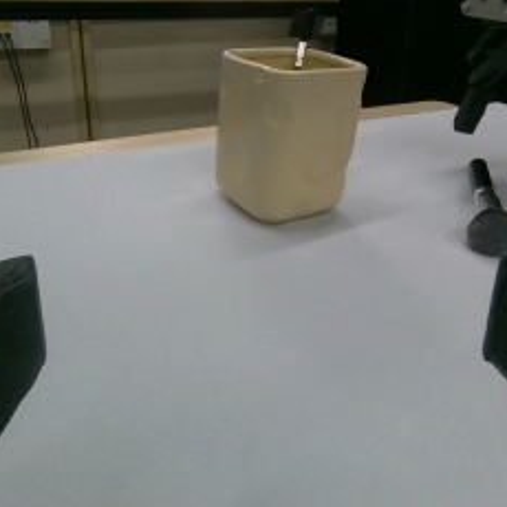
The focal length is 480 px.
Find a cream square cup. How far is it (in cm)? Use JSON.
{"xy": [289, 109], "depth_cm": 29.9}
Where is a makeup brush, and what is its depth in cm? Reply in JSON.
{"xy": [492, 232], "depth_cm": 32.1}
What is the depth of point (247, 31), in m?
1.67
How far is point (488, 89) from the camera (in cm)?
41.5
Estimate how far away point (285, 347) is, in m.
0.24
